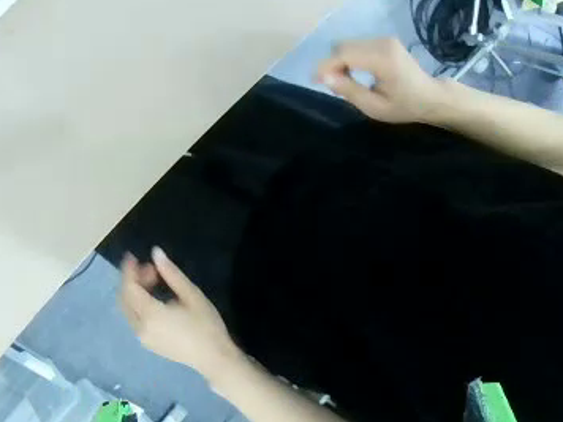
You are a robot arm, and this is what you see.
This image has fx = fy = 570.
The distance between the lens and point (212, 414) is 2.1 m.
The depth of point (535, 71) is 2.6 m.
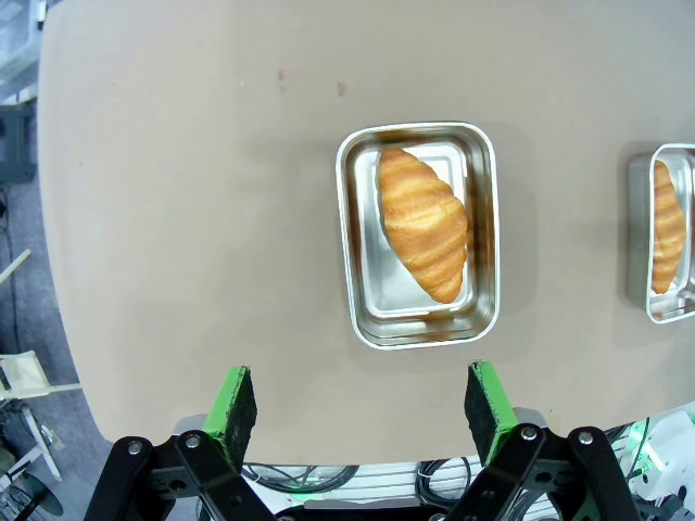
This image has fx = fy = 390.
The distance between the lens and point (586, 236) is 0.4 m.
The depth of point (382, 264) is 0.4 m.
